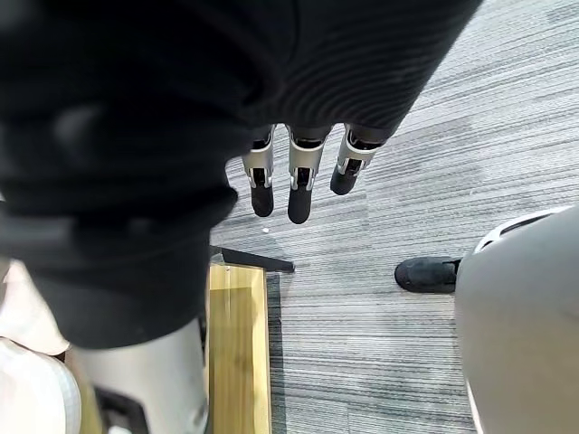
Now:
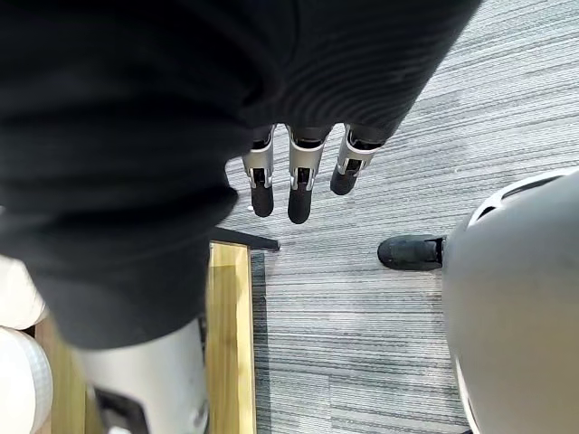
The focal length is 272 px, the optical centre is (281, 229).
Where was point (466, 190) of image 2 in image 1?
[483, 212]
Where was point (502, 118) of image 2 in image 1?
[515, 141]
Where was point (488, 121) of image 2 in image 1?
[501, 144]
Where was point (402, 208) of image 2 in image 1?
[418, 230]
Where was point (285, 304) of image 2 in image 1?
[300, 327]
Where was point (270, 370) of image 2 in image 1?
[286, 396]
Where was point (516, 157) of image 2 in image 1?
[532, 179]
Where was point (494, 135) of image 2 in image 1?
[508, 157]
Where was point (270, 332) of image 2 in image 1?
[285, 356]
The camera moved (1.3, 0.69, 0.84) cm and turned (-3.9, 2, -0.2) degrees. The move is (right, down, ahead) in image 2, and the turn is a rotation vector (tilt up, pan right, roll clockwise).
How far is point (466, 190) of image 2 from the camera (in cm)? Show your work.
Same point in image 1: (483, 212)
Lens distortion: small
Without the rotation = (483, 212) rotated by (3.9, -2, 0.2) degrees = (470, 195)
Disparity in y = 195 − 190 = 5 px, too small to triangulate
Depth by eye ≈ 50.1 cm
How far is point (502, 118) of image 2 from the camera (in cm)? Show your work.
Same point in image 1: (515, 141)
Lens distortion: small
Without the rotation = (515, 141) rotated by (3.9, -2, 0.2) degrees = (505, 124)
Disparity in y = 124 − 118 = 6 px, too small to triangulate
Depth by eye ≈ 49.0 cm
